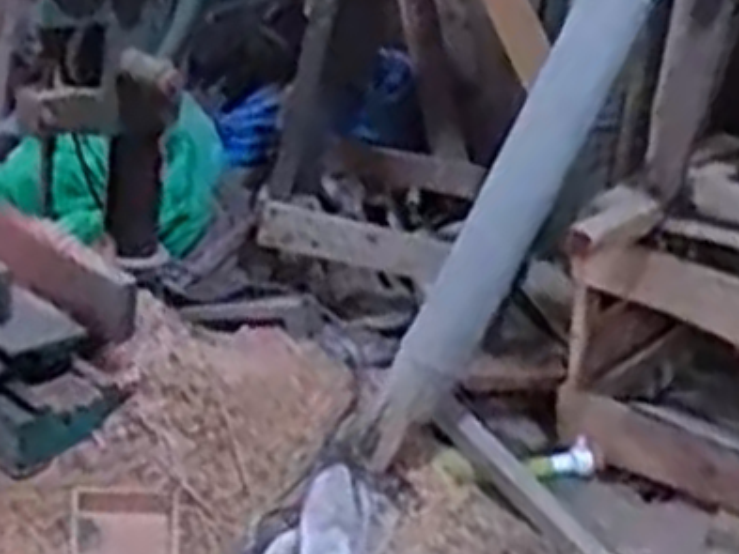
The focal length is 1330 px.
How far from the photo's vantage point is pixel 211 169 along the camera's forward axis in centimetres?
200.3

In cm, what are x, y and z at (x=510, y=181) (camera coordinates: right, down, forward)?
(15.7, -10.7, 148.3)

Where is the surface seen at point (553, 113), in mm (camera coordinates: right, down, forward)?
(200, -178, 1451)

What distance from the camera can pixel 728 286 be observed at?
59.32 inches

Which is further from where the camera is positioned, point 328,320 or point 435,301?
point 328,320

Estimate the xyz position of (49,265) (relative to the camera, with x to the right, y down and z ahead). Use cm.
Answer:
(-36.4, -1.3, 150.5)

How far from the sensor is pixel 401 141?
221.8 cm

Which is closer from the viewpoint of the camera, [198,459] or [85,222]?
[198,459]

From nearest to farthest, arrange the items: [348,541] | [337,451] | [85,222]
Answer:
[348,541]
[337,451]
[85,222]

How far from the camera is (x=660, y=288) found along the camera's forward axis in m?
1.568

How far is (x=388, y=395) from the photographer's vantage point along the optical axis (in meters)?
1.566

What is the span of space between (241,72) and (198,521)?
3.650 feet

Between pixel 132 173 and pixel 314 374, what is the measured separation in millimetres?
367

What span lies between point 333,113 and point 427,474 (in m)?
0.756

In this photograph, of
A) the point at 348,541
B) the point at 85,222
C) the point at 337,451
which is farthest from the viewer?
the point at 85,222

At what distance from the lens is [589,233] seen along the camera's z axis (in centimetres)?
141.5

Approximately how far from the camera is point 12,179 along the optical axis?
209.2 centimetres

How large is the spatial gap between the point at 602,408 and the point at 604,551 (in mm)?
205

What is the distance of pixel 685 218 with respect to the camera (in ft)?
5.040

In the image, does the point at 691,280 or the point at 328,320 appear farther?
the point at 328,320

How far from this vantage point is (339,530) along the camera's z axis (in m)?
1.429

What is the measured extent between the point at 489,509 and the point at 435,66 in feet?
2.906

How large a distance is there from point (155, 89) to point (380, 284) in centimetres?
57.6
